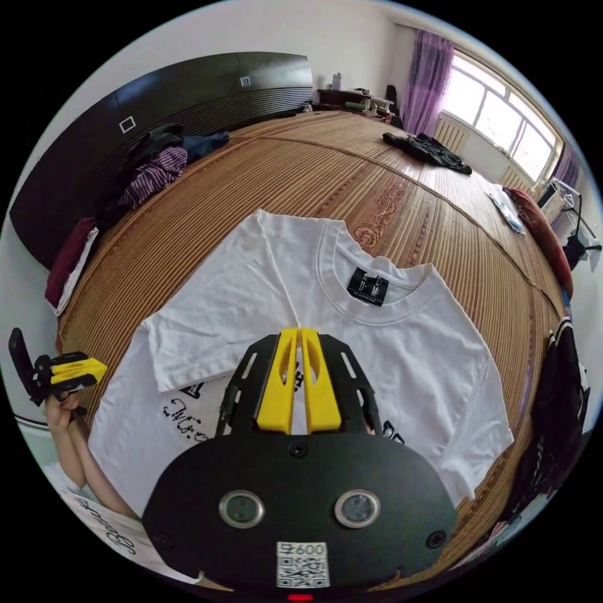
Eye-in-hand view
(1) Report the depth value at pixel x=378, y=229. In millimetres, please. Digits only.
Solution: 328
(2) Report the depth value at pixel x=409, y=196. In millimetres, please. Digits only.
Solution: 374
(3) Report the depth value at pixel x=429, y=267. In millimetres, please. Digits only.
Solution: 267
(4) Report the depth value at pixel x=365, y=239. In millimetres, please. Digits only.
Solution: 318
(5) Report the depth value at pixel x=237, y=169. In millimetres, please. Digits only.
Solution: 437
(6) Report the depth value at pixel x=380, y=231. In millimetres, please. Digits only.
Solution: 326
